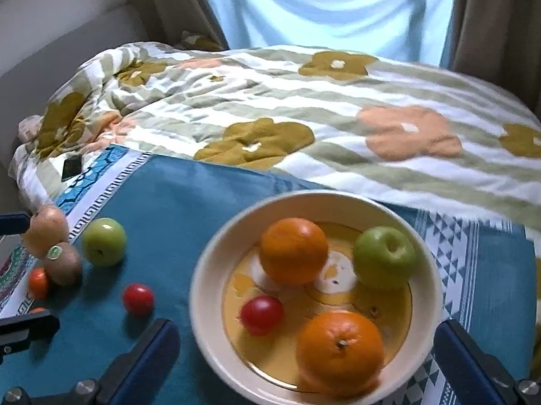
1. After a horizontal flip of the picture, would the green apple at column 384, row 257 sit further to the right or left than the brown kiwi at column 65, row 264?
left
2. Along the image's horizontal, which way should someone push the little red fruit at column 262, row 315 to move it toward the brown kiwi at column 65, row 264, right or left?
left
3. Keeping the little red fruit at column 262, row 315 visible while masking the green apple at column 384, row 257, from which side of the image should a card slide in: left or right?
right
